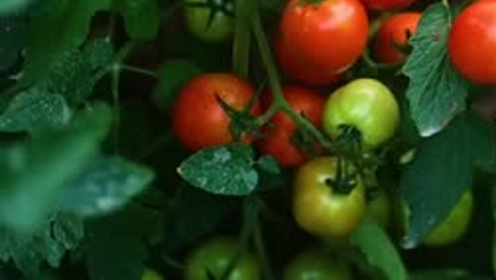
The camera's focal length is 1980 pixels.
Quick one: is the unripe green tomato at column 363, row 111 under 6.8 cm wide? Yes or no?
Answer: yes
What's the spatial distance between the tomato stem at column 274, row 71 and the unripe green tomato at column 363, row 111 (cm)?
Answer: 6.1 cm
